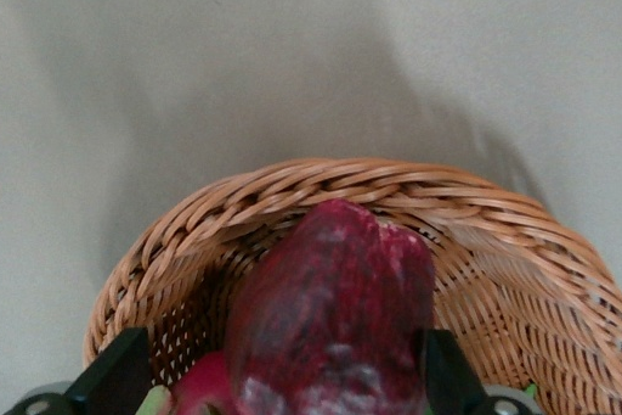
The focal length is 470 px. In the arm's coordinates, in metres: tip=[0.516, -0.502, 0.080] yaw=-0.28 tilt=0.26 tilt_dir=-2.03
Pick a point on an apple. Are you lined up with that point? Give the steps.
Apple: at (331, 349)
Where the gripper would land: (287, 356)
Offset right in the picture ~ 0.016 m
Offset up in the picture ~ 0.018 m
Picture right, in the arm's axes = (cos(yaw), sin(yaw)) = (cos(-0.28), sin(-0.28)) = (0.961, -0.276)
Picture up, in the arm's axes = (-sin(yaw), cos(yaw)) = (0.276, 0.961)
Move = offset right * picture right + offset up * picture up = 0.016 * (0.961, -0.276) + 0.018 * (0.276, 0.961) = (0.020, 0.013) m
Goal = tip + move = (0.516, -0.502) + (0.020, 0.013) = (0.536, -0.489) m
Distance to move = sqrt(0.020**2 + 0.013**2) = 0.024 m
Lined up (within 0.02 m)? 0.024 >= 0.02, so no
